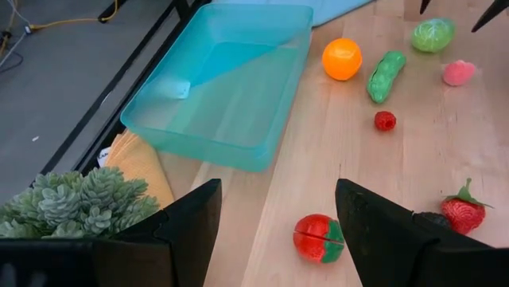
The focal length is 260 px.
<question>To give the tupperware more sideways clearance from the red-and-green tomato toy, which way should the tupperware be slid in the image, left or right?
(a) left
(b) right</question>
<answer>(a) left</answer>
<question>If this photo were rotated 180 degrees, which would then sit nearer the top edge, the tupperware or the strawberry at column 464, row 211?
(a) the tupperware
(b) the strawberry</question>
<answer>(b) the strawberry</answer>
<question>Suppose the strawberry at column 464, row 211 is slid to the left in the camera's view while the gripper stays still. Relative to the gripper, is the strawberry at column 464, row 211 moving toward it or away from it?
(a) toward it
(b) away from it</question>
<answer>(a) toward it</answer>
<question>To guard the red-and-green tomato toy against a sideways collision with the tupperware, on which side of the red-and-green tomato toy should a bumper go, left or right?
(a) left
(b) right</question>
<answer>(a) left</answer>
<question>Suppose someone stood far beyond both objects, looking straight back toward the camera. Which would be nearer to them, the tupperware or the strawberry at column 464, row 211?
(a) the strawberry
(b) the tupperware</question>
<answer>(b) the tupperware</answer>
<question>Would moving the gripper left in the camera's view bring it closer to the strawberry at column 464, row 211?
(a) no
(b) yes</question>
<answer>(a) no</answer>
